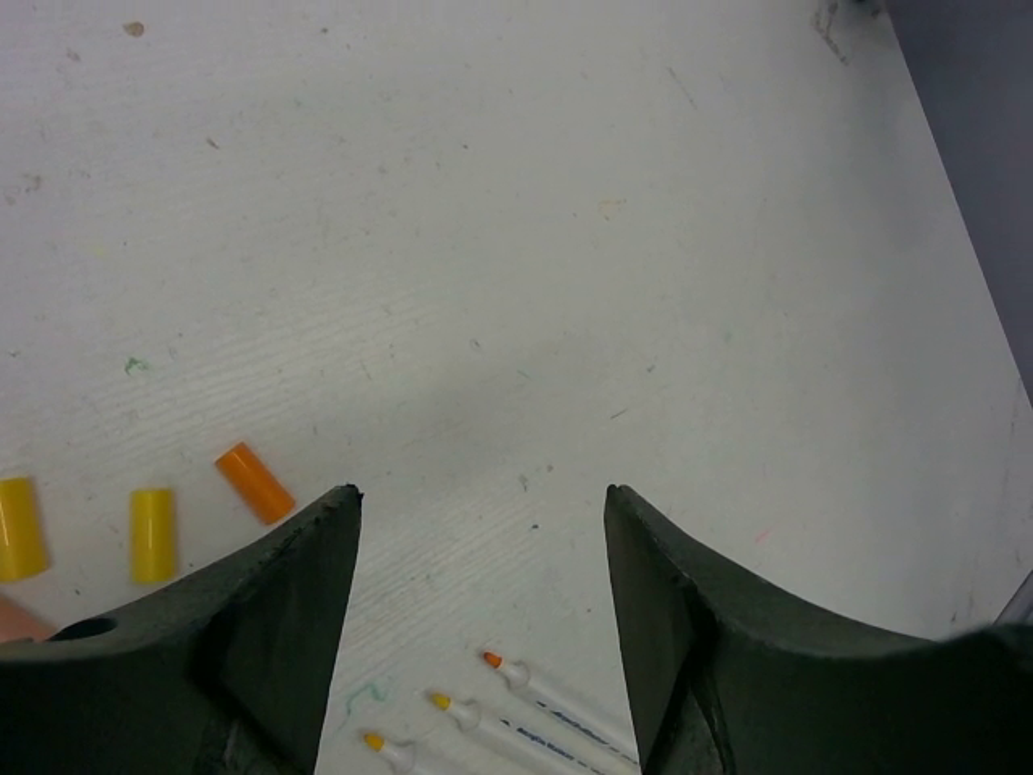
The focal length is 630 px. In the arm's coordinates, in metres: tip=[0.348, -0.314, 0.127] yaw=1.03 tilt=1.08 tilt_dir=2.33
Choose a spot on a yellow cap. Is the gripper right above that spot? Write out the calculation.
Yellow cap: pixel (23, 549)
Going straight down, the gripper lands at: (370, 498)
Offset right in the picture: about -0.108 m
Offset up in the picture: about -0.017 m
Picture right, in the arm's axes = (cos(yaw), sin(yaw)) = (cos(1.03), sin(1.03)) = (0.515, 0.857)
Picture up, in the arm's axes = (-sin(yaw), cos(yaw)) = (-0.857, 0.515)
Move = offset right * picture right + offset up * picture up = -0.108 * (0.515, 0.857) + (-0.017) * (-0.857, 0.515) = (-0.041, -0.101) m
New position = tip + move = (0.348, -0.314) + (-0.041, -0.101) = (0.307, -0.415) m
Distance to move = sqrt((-0.041)^2 + (-0.101)^2) = 0.109 m
Lined up (within 0.02 m)? 0.109 >= 0.02, so no
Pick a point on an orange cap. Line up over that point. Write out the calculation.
Orange cap: pixel (255, 485)
Going straight down, the gripper lands at: (370, 498)
Offset right in the picture: about -0.043 m
Offset up in the picture: about 0.005 m
Picture right, in the arm's axes = (cos(yaw), sin(yaw)) = (cos(1.03), sin(1.03)) = (0.515, 0.857)
Picture up, in the arm's axes = (-sin(yaw), cos(yaw)) = (-0.857, 0.515)
Move = offset right * picture right + offset up * picture up = -0.043 * (0.515, 0.857) + 0.005 * (-0.857, 0.515) = (-0.026, -0.034) m
New position = tip + move = (0.348, -0.314) + (-0.026, -0.034) = (0.322, -0.348) m
Distance to move = sqrt((-0.026)^2 + (-0.034)^2) = 0.043 m
Lined up before the move (within 0.02 m)? 0.043 >= 0.02, so no
